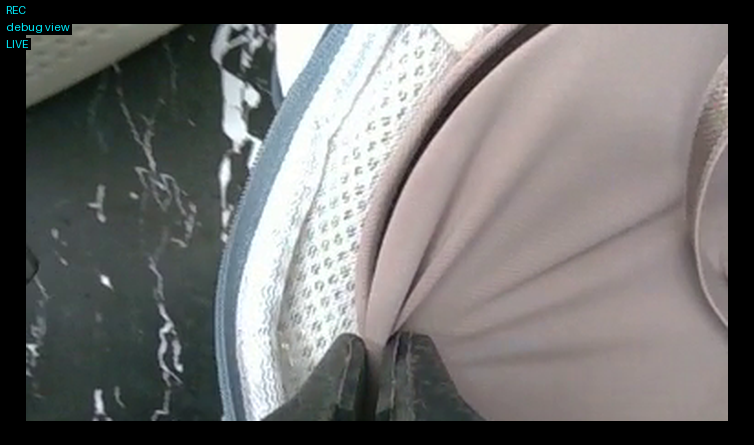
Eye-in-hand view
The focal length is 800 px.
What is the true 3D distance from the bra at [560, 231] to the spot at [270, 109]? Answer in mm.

Around 187 millimetres.

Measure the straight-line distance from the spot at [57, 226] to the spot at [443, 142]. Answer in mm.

About 276 millimetres.

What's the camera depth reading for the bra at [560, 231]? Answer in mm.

Depth: 149 millimetres.

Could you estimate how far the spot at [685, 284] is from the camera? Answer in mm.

Its depth is about 155 millimetres.

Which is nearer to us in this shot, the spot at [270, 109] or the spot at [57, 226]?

That would be the spot at [270, 109].

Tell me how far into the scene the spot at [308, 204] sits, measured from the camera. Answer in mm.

Maybe 161 millimetres.

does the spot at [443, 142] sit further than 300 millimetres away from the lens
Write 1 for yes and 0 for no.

0

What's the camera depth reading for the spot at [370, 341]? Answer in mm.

Approximately 140 millimetres.

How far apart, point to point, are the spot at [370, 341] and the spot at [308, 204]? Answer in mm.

~34 millimetres

